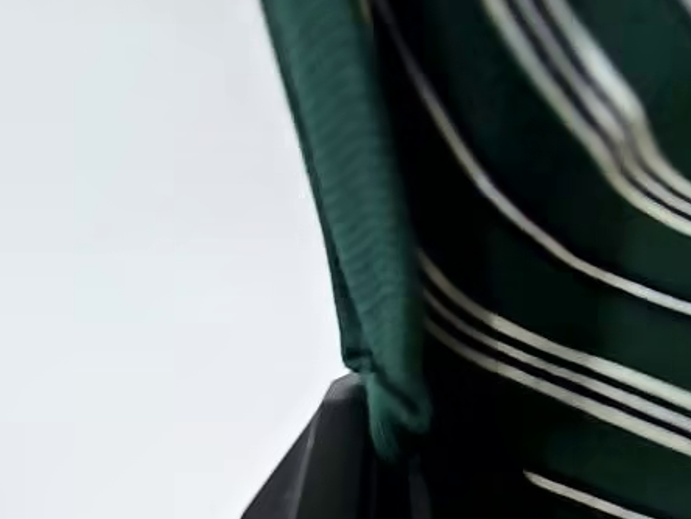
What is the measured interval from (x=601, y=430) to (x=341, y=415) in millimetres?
52

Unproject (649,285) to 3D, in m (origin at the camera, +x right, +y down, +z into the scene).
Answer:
(0.057, 0.005, 0.084)

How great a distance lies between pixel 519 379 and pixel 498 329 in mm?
10

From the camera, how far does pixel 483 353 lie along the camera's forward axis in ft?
0.277

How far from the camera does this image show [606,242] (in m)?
0.084

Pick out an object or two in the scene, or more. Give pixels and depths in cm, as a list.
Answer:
- T-shirt [621,237]: 8.5 cm

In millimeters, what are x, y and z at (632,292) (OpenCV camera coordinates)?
(53, 6, 83)

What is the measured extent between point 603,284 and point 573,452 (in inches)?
1.28

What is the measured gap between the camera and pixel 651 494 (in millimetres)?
81

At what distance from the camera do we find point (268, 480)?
6.1cm

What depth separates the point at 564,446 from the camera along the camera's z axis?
84mm

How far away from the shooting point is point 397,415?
0.205 ft

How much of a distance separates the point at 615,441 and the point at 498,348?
0.094ft

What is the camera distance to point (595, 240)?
8.4 centimetres

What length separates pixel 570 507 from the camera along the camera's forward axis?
84 mm
